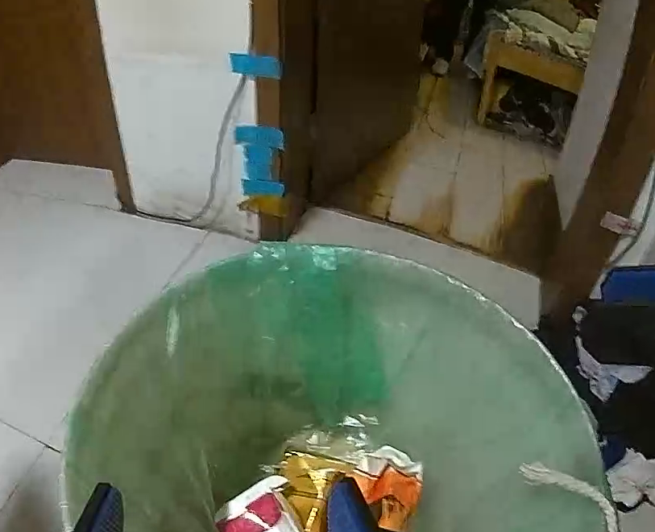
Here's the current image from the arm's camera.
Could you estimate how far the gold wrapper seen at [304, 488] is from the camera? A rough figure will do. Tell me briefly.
It's roughly 0.30 m from the lens.
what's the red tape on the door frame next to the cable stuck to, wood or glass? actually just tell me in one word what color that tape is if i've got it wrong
blue
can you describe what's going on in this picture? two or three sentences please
the camera looks down into a big round green container with some crumpled, colorful wrappers at the bottom, and the dark tips of a gripper reach in from the lower edge. behind it is a pale tiled floor and an open doorway into another room with stained tiles and a wooden piece of furniture with fabric on it. dark and light cloth is piled up on the right.
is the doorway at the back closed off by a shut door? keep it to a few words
no, it's open
